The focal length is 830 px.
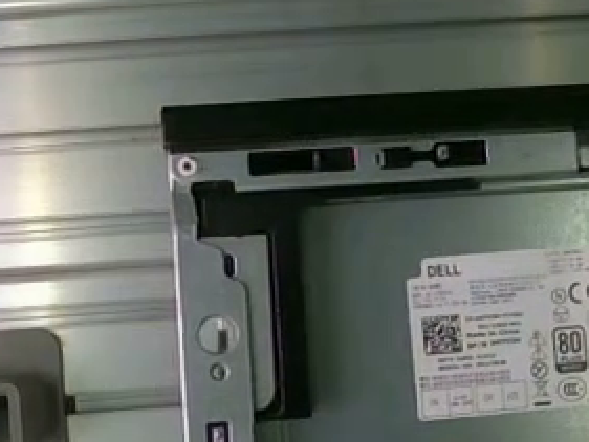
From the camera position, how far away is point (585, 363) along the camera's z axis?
223 millimetres

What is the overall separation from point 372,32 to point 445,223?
0.620 feet

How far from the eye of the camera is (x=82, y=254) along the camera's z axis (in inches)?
14.47

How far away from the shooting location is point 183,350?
0.198m

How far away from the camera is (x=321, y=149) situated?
210 millimetres

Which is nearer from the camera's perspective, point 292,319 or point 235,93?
point 292,319

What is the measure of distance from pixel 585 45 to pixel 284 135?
24.2 centimetres

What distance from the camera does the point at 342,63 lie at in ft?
1.269

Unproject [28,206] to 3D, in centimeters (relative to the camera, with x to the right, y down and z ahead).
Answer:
(-12.0, -0.7, 36.7)

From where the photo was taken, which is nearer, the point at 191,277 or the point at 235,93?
the point at 191,277

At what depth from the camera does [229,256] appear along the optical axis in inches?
7.96

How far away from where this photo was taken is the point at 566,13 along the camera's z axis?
0.399m

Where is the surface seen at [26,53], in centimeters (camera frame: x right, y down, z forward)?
(-12.2, -7.6, 37.2)

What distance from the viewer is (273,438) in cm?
21.2

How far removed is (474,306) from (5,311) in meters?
0.227

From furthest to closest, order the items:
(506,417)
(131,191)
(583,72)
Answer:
(583,72) → (131,191) → (506,417)

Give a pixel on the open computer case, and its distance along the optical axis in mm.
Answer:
[443,124], 214 mm
